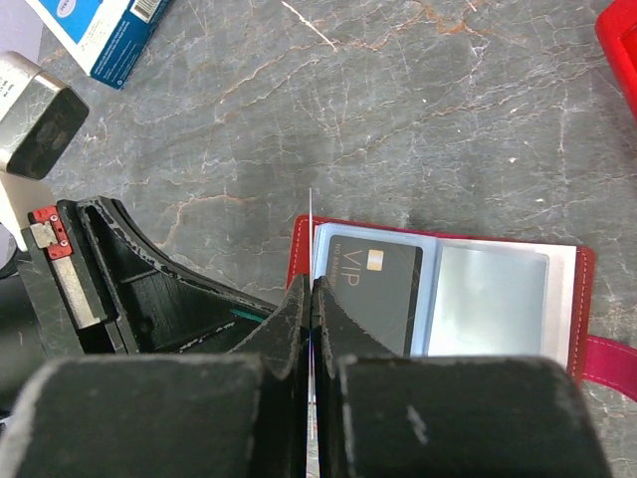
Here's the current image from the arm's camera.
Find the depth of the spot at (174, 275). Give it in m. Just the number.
0.179
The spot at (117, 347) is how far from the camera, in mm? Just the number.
163
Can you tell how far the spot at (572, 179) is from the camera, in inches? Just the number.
7.7
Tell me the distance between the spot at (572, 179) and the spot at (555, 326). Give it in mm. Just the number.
75
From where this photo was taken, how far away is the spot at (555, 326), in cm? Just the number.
18.4
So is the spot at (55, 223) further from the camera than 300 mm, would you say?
no
